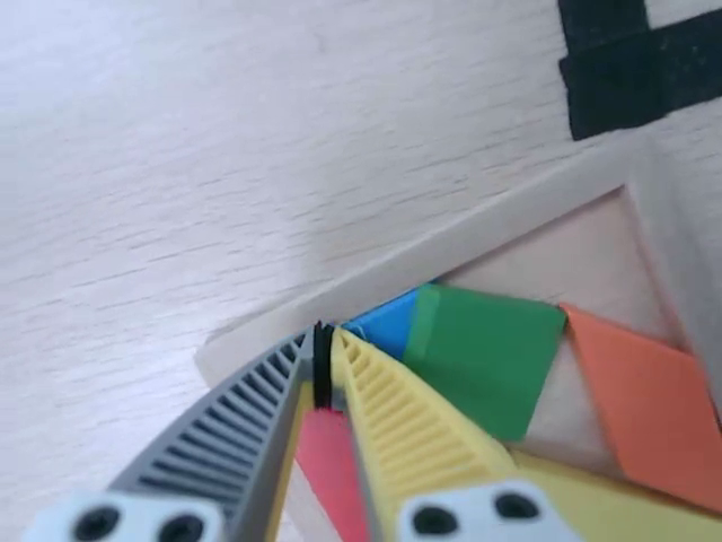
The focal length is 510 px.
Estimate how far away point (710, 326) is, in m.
0.13
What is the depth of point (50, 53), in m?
0.12
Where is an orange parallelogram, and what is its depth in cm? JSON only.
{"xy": [642, 405], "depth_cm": 13.0}
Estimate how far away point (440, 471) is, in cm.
8.3
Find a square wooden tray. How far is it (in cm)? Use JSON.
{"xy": [451, 243], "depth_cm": 12.6}
